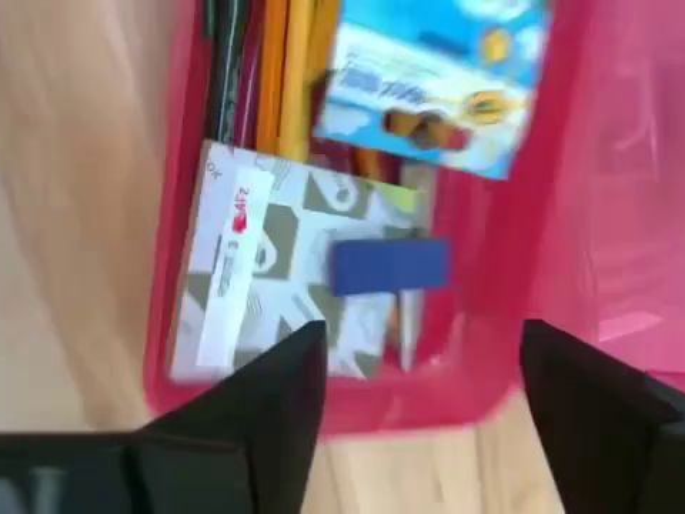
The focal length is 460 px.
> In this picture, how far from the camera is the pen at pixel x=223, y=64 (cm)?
14 cm
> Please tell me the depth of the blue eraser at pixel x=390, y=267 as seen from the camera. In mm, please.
161 mm
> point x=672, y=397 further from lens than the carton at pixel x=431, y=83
Nope
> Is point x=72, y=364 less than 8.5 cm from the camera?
Nope
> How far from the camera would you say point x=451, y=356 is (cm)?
20 cm
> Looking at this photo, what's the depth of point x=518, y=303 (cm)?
20 cm
